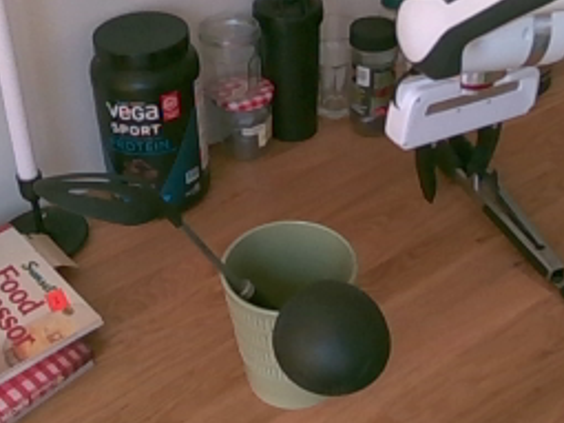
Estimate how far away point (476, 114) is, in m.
1.011
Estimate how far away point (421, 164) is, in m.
1.030
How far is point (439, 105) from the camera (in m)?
0.977
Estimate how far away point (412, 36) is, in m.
0.827
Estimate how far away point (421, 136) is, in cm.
98.2
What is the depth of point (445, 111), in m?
0.984
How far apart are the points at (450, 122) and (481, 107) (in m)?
0.044
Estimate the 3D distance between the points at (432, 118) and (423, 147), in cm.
4.3
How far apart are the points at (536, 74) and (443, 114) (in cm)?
12.9
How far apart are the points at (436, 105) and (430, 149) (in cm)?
6.2
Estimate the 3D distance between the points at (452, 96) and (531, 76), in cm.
11.2
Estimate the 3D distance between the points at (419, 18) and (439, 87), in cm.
16.3
